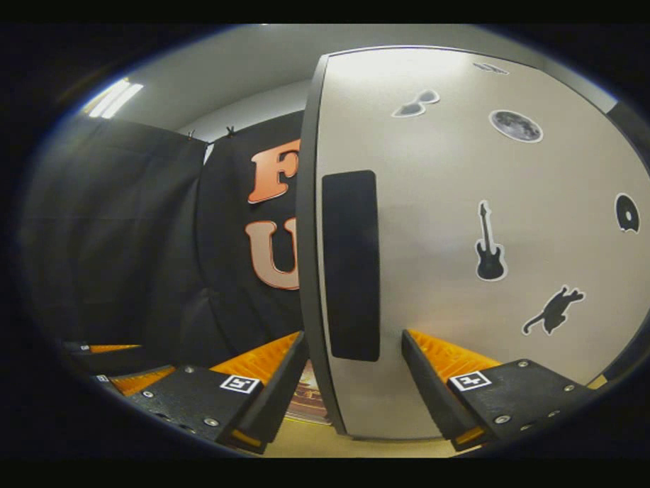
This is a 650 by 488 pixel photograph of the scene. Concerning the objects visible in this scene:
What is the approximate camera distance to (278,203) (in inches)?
34.75

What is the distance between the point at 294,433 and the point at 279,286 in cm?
61.7

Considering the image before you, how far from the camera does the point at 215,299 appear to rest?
89.0cm

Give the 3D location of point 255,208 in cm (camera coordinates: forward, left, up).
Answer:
(88.8, 27.4, 16.4)

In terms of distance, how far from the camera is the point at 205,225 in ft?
2.936

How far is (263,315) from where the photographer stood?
2.907ft

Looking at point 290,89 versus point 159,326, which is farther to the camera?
point 290,89

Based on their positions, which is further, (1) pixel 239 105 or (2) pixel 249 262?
(1) pixel 239 105

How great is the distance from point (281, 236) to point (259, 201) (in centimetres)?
18.7

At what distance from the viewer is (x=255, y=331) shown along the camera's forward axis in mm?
885

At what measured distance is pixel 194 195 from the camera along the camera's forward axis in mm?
903

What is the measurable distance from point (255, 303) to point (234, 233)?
33.0 centimetres

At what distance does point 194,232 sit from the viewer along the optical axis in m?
0.896

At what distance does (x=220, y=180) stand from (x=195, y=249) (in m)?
0.346

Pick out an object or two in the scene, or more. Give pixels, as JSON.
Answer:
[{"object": "black handle", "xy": [351, 264]}]

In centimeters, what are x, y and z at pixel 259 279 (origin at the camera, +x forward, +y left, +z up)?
(88.6, 25.8, -15.1)

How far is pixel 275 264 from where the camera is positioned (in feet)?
2.896
